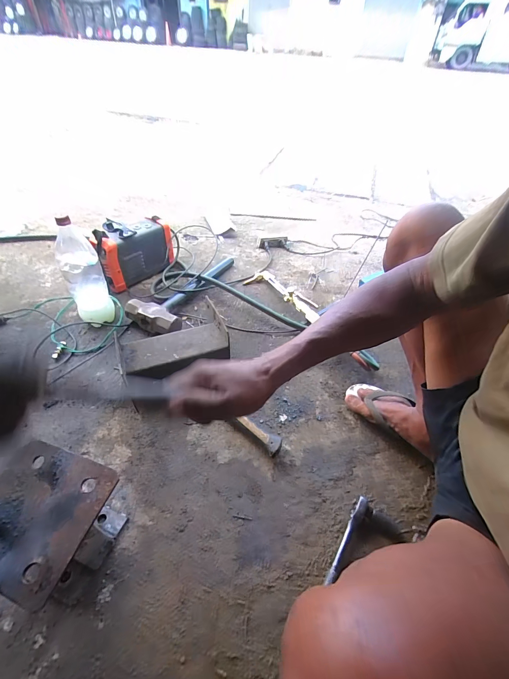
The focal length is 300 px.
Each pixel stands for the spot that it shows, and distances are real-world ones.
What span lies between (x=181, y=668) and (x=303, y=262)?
1077 mm

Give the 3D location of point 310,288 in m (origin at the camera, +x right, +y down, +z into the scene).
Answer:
(0.186, -0.171, 1.007)

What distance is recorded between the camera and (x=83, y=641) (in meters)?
0.417

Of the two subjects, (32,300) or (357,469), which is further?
(32,300)

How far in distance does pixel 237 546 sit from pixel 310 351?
1.216ft

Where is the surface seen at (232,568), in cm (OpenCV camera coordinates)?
(-3.5, 36.7, 48.0)

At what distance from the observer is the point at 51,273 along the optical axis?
1.016m

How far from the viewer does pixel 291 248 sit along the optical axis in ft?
4.034

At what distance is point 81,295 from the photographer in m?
0.799

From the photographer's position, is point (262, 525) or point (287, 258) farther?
point (287, 258)

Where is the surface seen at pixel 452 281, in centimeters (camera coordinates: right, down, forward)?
(20.2, -5.9, 30.6)

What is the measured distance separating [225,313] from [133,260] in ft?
1.119

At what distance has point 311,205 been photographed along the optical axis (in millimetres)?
1858

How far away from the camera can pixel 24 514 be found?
32.0 centimetres

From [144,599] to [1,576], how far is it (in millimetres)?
241

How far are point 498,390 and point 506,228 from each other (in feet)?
0.456

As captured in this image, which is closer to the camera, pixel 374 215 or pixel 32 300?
pixel 32 300

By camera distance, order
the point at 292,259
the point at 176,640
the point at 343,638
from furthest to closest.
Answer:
the point at 292,259 → the point at 176,640 → the point at 343,638

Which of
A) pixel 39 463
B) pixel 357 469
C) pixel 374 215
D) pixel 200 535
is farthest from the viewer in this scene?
pixel 374 215

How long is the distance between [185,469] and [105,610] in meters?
0.220

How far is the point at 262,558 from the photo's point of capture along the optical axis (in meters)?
0.491

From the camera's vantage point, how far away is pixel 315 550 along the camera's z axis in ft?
1.637

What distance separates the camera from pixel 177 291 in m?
0.919
